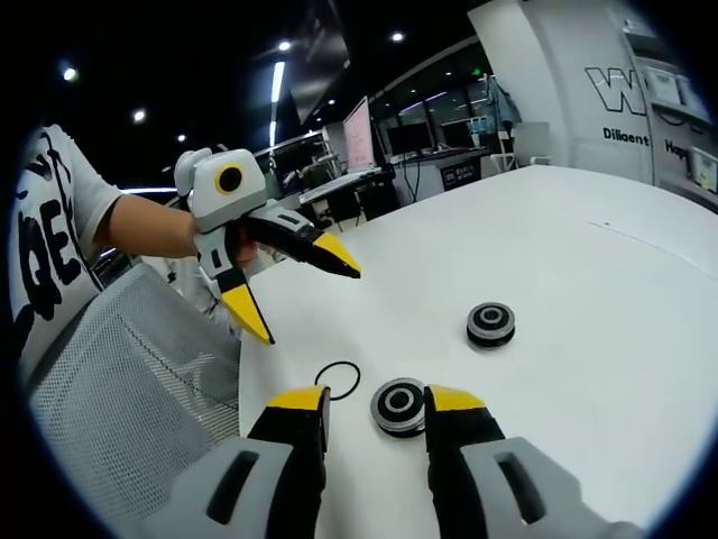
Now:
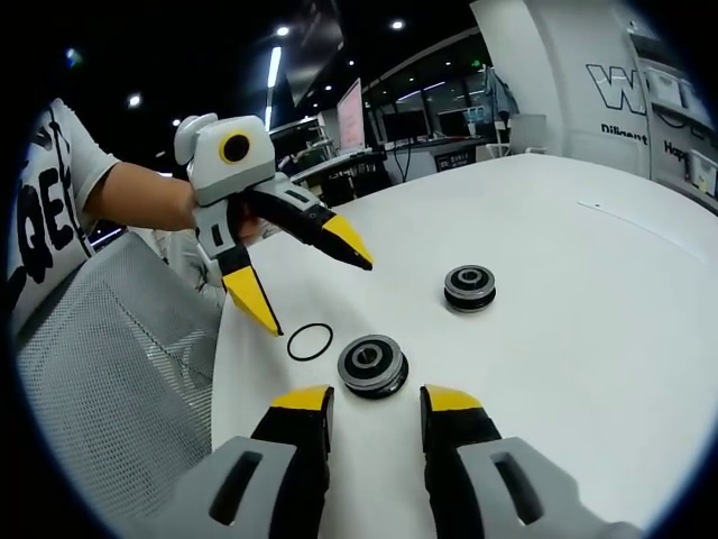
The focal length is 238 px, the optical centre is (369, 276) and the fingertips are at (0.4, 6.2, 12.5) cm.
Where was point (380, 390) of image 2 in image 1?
[411, 431]
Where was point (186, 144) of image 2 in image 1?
[185, 177]
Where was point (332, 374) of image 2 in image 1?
[363, 413]
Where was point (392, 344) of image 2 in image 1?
[420, 386]
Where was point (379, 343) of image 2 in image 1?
[410, 386]
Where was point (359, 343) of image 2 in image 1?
[391, 386]
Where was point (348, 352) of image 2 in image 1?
[380, 394]
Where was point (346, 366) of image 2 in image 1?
[379, 408]
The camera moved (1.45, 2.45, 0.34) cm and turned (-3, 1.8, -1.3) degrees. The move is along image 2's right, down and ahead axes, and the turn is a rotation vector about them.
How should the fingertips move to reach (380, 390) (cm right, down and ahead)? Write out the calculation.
Same point in image 1: (411, 431)
Lens distortion: too large to triangulate
Estimated depth ≈ 12.9 cm
Right of the camera ≈ 0.6 cm
Down from the camera ≈ 6.7 cm
From the fingertips = (right, down, depth) − fingertips = (0.6, 6.7, 12.9) − (0.4, 6.2, 12.5) = (0.2, 0.5, 0.4) cm
Between the fingers? yes
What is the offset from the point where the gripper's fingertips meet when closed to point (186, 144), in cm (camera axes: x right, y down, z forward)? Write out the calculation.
Same point in image 1: (185, 177)
Lens distortion: too large to triangulate
Estimated depth ≈ 13.1 cm
Right of the camera ≈ -15.3 cm
Down from the camera ≈ -11.1 cm
From the fingertips = (right, down, depth) − fingertips = (-15.3, -11.1, 13.1) − (0.4, 6.2, 12.5) = (-15.7, -17.3, 0.6) cm
Between the fingers? no
